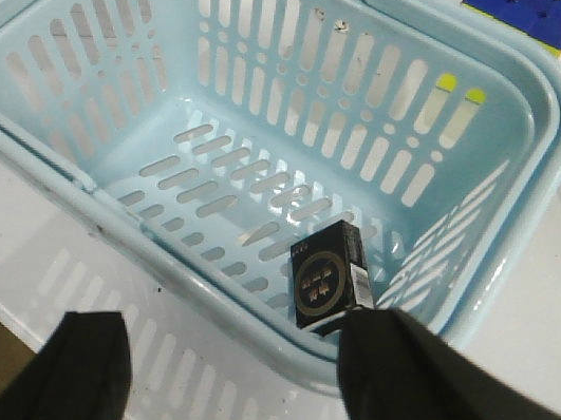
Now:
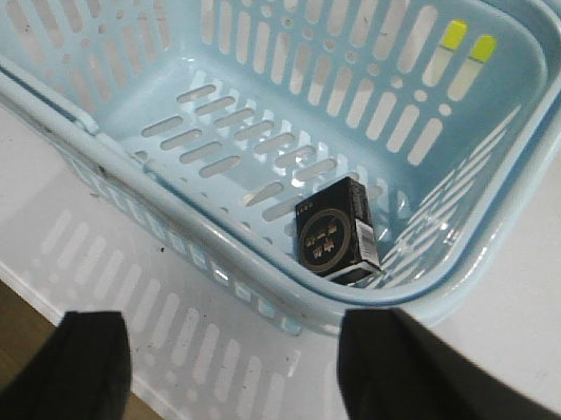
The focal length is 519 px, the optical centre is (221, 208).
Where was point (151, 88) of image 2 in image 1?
[149, 127]
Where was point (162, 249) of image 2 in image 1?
[159, 289]
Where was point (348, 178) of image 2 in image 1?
[342, 221]
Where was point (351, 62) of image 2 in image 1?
[344, 108]
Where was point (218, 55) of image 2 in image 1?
[214, 95]
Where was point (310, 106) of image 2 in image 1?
[305, 146]
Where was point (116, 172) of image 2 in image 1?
[114, 233]
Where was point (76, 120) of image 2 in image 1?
[74, 180]
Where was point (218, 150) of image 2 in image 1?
[214, 189]
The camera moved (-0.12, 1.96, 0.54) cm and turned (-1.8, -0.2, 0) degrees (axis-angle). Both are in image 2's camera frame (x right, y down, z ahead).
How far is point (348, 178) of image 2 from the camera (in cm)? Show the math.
Match in image 1: (342, 221)
Lens distortion: small
Corrected for the turn = (342, 221) rotated by (1.8, 0.2, 0) degrees = (344, 205)
Parallax in y = 205 − 178 = 27 px
Pixels from centre = 205 − 208 = -3 px
Depth = (focal length × move down − pixels from centre × move ahead) ÷ parallax = (519 × 1.96 − (-3) × 0.54) ÷ 27 = (1017.24 − (-1.62)) ÷ 27 = 1018.86 ÷ 27 = 37.7 cm
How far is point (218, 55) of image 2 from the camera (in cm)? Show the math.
Match in image 1: (214, 95)
Lens distortion: small
Corrected for the turn = (214, 95) rotated by (1.8, 0.2, 0) degrees = (216, 78)
Parallax in y = 78 − 55 = 23 px
Pixels from centre = 78 − 208 = -130 px
Depth = (focal length × move down − pixels from centre × move ahead) ÷ parallax = (519 × 1.96 − (-130) × 0.54) ÷ 23 = (1017.24 − (-70.2)) ÷ 23 = 1087.44 ÷ 23 = 47.3 cm
